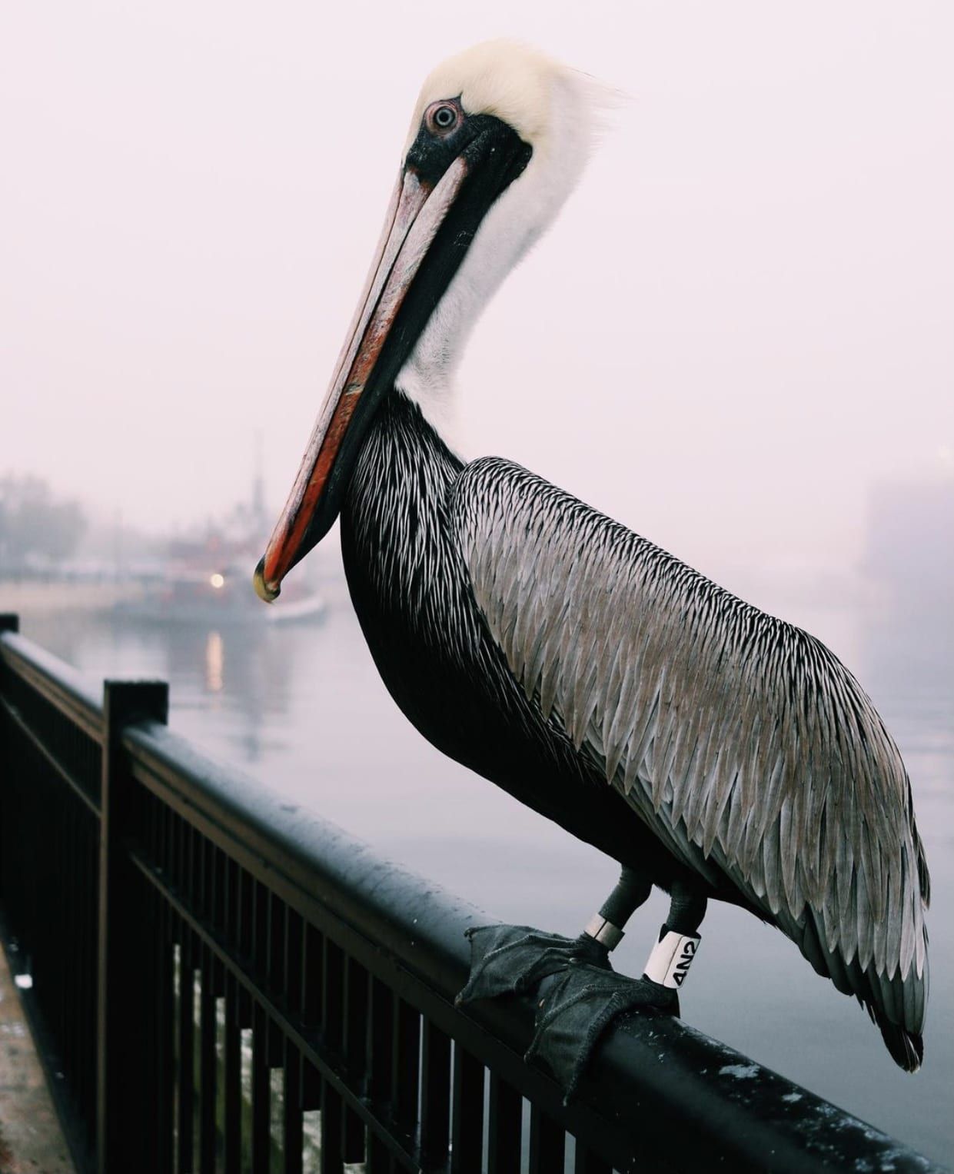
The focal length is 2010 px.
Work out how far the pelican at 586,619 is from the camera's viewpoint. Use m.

around 1.31 m

